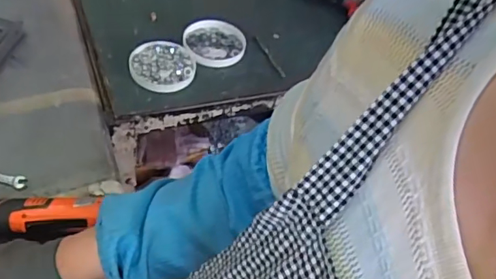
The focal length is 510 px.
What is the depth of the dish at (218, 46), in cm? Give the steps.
Endpoints: (182, 43), (246, 43)
Real size ≈ 10.7 cm
Size in pixels = 246 − 182 = 64 px
Depth = focal length × real size ÷ size in pixels = 510 × 10.7 ÷ 64 = 85.3 cm
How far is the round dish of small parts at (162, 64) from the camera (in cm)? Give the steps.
Endpoints: (128, 66), (196, 66)
Real size ≈ 10.7 cm
Size in pixels = 196 − 128 = 68 px
Depth = focal length × real size ÷ size in pixels = 510 × 10.7 ÷ 68 = 80.2 cm
